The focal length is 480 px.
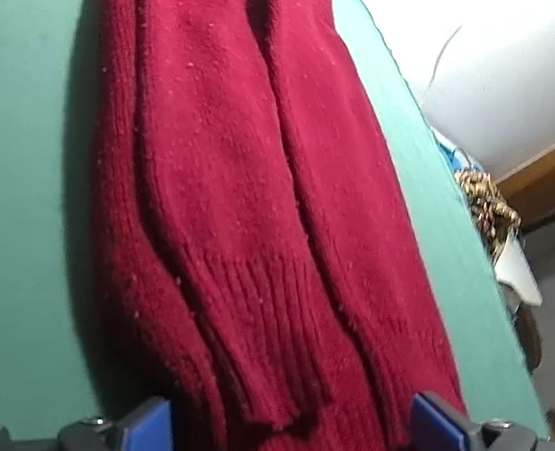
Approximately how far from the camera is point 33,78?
18.8cm

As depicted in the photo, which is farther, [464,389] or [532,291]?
[532,291]

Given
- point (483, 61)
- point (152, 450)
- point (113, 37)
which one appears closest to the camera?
point (152, 450)

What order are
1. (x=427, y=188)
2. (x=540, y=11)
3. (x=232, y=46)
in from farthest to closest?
(x=540, y=11), (x=427, y=188), (x=232, y=46)

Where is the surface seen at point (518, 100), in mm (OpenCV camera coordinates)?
(631, -350, 1138)

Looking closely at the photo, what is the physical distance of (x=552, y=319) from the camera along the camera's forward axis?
93.67 inches

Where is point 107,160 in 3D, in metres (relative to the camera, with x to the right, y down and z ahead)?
(-0.067, -0.027, 0.181)

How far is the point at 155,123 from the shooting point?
0.196 metres

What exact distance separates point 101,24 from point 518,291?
3.427 feet

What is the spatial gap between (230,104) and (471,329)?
264 mm

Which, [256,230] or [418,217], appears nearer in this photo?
[256,230]

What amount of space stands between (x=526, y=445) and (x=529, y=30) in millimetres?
1110

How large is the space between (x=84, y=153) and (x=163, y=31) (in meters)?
0.090

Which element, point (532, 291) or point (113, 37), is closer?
point (113, 37)

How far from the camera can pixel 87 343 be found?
0.147 meters

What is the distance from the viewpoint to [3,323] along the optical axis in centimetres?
12.9

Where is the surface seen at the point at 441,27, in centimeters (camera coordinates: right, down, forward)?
(33.3, -42.2, 90.5)

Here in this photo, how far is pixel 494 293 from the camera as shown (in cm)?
45.3

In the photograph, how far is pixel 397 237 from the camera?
1.031 feet

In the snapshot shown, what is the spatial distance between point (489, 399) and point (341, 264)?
189mm

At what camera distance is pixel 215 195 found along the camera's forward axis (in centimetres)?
20.1

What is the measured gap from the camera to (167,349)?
14.7 cm

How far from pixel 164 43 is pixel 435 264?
26.6 centimetres
